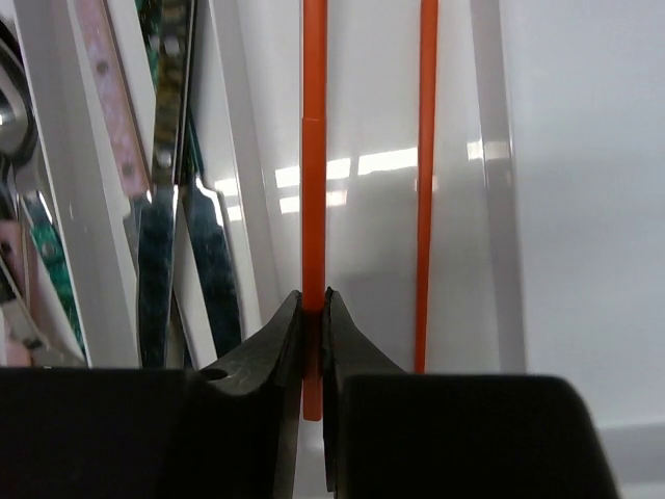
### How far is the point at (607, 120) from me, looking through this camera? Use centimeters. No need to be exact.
about 17 centimeters

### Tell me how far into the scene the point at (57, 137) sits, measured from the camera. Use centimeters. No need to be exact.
about 17 centimeters

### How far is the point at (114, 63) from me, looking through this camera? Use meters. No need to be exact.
about 0.18 meters

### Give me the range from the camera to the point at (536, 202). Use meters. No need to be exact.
about 0.18 meters

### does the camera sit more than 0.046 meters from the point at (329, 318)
yep

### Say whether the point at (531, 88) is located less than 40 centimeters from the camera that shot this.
yep

